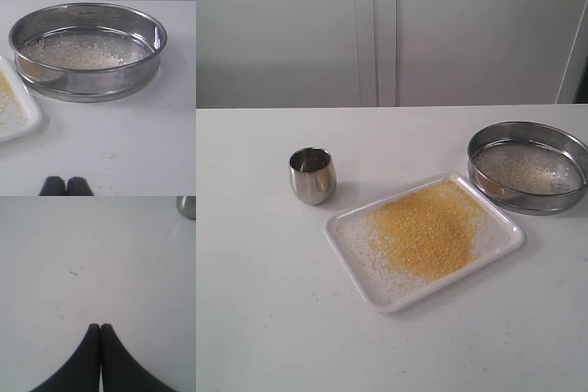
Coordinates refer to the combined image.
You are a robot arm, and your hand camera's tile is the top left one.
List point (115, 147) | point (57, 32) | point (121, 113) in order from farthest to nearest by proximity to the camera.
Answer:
1. point (57, 32)
2. point (121, 113)
3. point (115, 147)

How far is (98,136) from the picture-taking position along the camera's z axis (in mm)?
391

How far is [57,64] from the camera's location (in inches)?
19.94

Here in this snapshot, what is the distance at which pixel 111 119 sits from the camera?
416 millimetres

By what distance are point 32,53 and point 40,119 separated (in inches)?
6.06

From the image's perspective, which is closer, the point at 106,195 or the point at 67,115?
the point at 106,195

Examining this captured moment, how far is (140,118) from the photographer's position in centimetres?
42.0

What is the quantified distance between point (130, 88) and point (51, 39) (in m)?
0.180

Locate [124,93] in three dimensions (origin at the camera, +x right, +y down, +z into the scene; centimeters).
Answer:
(3.3, -0.5, 45.1)

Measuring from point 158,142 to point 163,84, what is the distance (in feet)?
0.369

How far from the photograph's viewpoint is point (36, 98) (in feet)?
1.451

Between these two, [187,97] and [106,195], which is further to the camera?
[187,97]

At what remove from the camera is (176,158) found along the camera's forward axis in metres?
0.371

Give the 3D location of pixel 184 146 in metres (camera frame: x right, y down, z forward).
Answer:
(0.091, 0.052, 0.385)

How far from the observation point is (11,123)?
1.309 ft

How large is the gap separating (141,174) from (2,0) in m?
0.504

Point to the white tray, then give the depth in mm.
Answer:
(25,125), 399 mm

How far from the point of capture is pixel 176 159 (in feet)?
1.213

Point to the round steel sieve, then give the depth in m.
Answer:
(88, 49), 0.544 m
